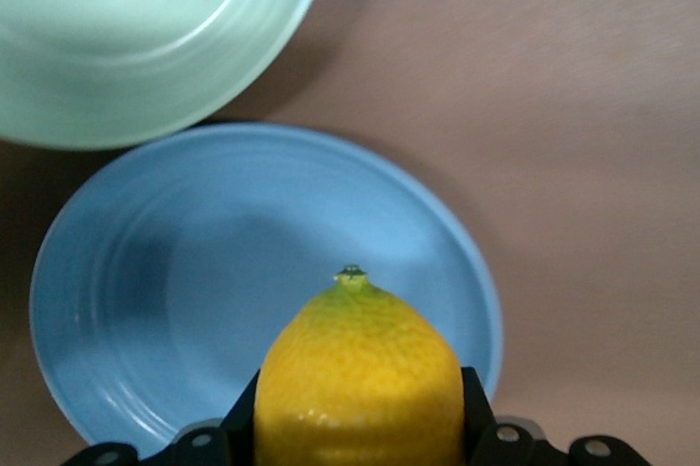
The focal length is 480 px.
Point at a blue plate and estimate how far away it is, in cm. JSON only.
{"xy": [177, 263], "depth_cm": 20.8}
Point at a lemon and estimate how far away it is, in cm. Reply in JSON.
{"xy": [359, 413], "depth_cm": 10.7}
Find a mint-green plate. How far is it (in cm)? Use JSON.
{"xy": [141, 17], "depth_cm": 17.4}
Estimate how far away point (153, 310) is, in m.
0.214
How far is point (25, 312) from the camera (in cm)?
22.0
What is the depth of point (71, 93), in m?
0.172
